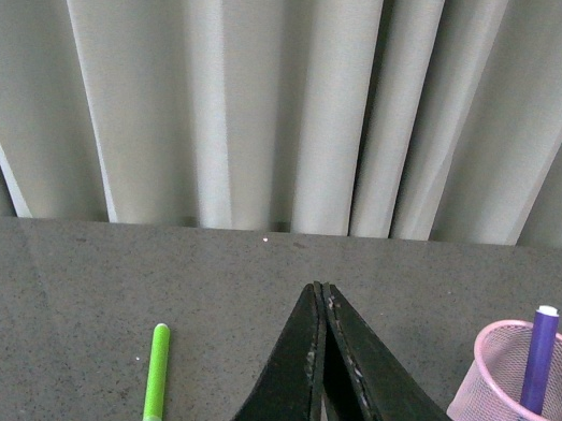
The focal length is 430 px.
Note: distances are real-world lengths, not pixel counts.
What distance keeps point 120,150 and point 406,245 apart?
1.288ft

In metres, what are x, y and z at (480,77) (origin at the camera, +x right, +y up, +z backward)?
(0.214, 0.142, -0.460)

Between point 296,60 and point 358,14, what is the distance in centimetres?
9.2

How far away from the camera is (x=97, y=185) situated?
592 mm

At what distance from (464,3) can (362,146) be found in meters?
0.19

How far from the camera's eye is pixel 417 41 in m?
0.43

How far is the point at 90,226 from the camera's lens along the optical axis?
581 mm

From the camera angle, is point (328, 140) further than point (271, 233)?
No

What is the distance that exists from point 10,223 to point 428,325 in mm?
547

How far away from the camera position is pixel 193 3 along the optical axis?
44.2cm

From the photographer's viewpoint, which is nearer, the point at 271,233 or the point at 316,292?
the point at 316,292

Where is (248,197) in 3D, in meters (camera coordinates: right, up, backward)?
(-0.042, 0.018, -0.565)

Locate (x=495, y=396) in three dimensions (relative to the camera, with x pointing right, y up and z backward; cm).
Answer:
(14.9, -12.9, -29.6)

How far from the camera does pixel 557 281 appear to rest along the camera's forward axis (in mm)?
545

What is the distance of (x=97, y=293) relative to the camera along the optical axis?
1.555ft

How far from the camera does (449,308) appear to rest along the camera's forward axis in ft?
1.61

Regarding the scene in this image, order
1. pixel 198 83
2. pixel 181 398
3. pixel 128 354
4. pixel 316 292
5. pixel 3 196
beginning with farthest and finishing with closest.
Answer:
1. pixel 3 196
2. pixel 198 83
3. pixel 128 354
4. pixel 181 398
5. pixel 316 292

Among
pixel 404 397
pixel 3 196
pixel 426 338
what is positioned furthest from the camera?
pixel 3 196

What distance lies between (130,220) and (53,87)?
7.57 inches

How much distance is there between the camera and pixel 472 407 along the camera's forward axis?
322 mm

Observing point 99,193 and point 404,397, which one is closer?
point 404,397

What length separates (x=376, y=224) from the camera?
58.4 cm

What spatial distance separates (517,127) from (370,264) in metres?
0.24
